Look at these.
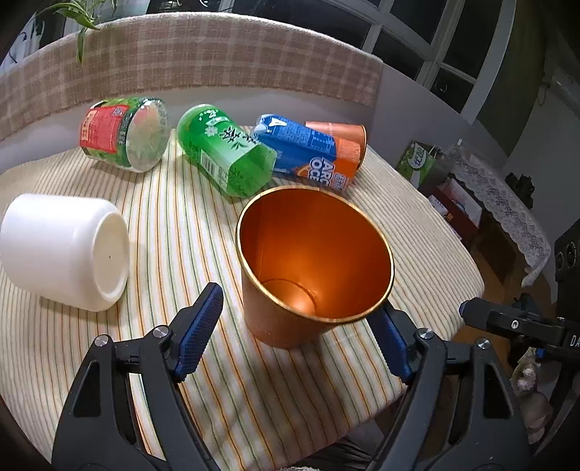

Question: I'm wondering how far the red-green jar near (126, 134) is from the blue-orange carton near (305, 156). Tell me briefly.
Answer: Roughly 7.3 inches.

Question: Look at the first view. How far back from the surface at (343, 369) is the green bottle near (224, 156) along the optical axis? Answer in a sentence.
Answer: My estimate is 2.0 inches.

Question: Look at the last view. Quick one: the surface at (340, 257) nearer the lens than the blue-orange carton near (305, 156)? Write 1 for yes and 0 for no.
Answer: 1

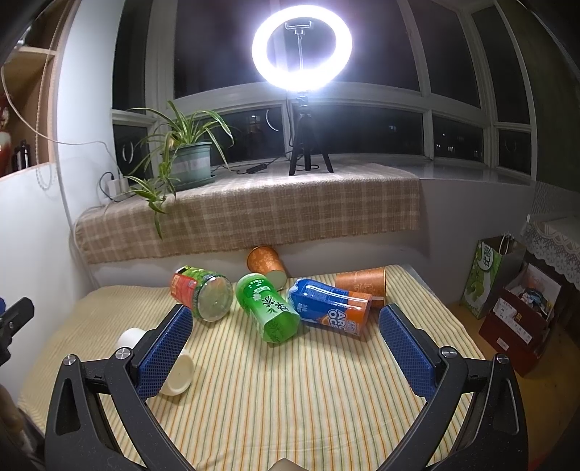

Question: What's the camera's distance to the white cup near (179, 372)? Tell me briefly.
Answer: 8.7 inches.

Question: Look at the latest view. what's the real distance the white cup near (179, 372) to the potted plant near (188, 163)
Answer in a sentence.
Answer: They're about 19.0 inches apart.

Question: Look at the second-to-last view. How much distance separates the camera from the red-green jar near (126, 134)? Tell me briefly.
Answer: Depth: 5.9 inches.

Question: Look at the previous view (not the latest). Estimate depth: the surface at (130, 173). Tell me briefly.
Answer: Roughly 7.9 inches from the viewpoint.

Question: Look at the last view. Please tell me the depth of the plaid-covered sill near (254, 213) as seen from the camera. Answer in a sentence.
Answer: Its depth is about 17.6 inches.

